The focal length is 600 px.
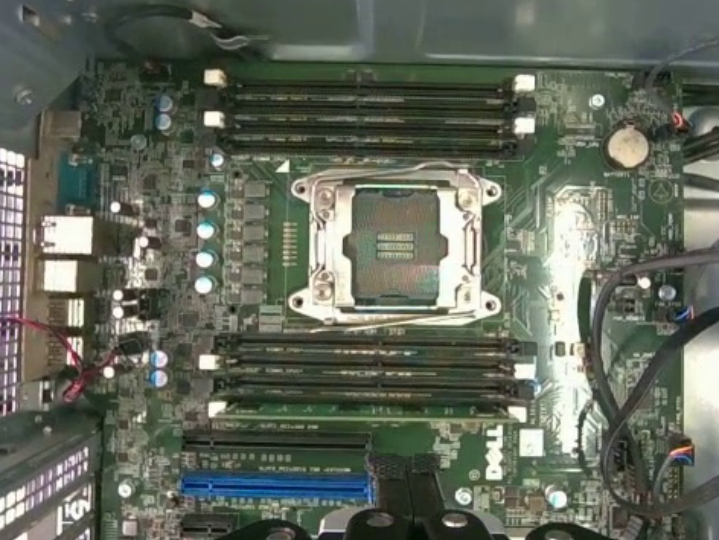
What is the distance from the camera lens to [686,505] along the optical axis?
28.6cm

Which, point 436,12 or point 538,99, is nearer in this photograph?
point 436,12

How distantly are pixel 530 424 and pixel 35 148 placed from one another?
26.8 centimetres

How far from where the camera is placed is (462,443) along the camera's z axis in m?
0.30

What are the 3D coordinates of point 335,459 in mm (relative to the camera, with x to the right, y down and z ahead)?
(-11, 94, 299)

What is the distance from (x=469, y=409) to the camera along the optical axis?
0.952 feet

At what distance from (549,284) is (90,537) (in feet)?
0.84

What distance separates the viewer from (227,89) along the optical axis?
29.4 cm

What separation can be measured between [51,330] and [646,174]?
11.80 inches

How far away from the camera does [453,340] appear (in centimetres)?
29.6

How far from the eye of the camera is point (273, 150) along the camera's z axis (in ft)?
0.99

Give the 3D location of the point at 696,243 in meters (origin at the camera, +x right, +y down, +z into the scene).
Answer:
(0.177, -0.014, 0.307)

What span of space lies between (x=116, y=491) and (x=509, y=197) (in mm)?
245

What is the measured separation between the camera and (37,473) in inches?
9.68

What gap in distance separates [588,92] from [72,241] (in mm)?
260

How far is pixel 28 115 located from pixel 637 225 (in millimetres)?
284

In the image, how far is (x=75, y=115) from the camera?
0.920ft

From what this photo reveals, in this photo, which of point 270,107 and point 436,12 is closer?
point 436,12

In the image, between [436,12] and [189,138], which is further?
[189,138]

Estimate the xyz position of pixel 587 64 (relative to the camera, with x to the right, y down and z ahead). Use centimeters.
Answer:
(11.6, -10.4, 29.7)

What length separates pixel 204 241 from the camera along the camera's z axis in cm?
30.2
